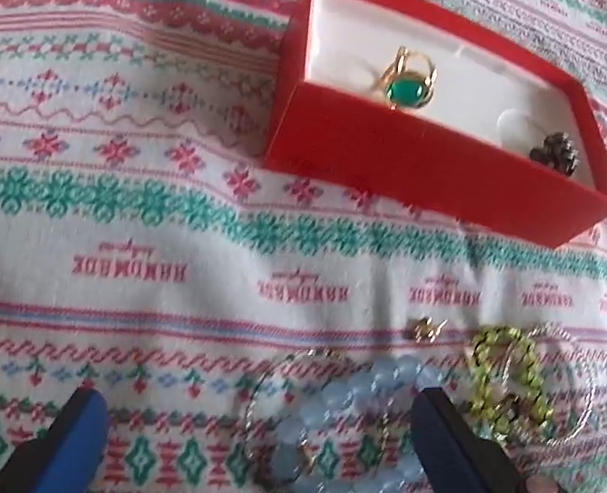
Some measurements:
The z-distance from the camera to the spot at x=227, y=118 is 199 mm.
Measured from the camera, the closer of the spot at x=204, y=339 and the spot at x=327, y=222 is the spot at x=204, y=339.
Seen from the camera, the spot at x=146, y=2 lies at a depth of 210 mm.
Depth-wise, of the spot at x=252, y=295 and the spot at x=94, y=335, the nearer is the spot at x=94, y=335.
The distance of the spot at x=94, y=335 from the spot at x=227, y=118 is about 110 mm.
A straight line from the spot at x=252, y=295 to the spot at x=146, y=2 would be 166 mm long.
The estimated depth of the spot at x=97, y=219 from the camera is 151 mm.
